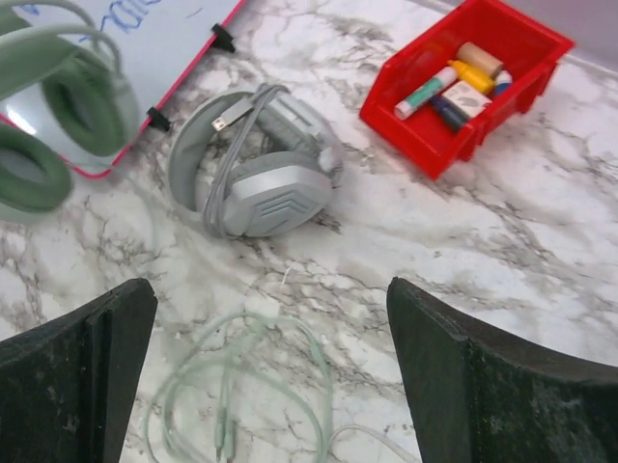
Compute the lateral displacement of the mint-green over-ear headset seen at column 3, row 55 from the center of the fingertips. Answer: 153 mm left
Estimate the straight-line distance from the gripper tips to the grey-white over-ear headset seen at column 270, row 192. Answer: approx. 252 mm
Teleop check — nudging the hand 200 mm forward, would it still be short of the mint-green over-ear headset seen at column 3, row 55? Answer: no
